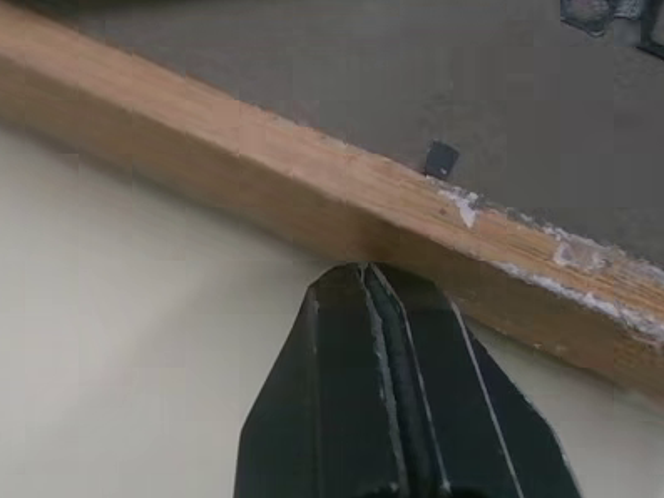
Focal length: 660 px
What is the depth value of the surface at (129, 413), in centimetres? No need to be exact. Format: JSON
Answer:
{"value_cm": 9}
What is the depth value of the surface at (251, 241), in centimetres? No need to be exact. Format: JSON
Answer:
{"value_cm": 11}
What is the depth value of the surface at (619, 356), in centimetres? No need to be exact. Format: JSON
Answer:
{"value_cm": 9}
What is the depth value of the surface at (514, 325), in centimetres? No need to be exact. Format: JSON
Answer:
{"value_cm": 10}
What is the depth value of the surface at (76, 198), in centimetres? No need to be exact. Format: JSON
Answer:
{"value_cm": 11}
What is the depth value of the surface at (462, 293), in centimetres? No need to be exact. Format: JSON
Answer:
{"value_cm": 10}
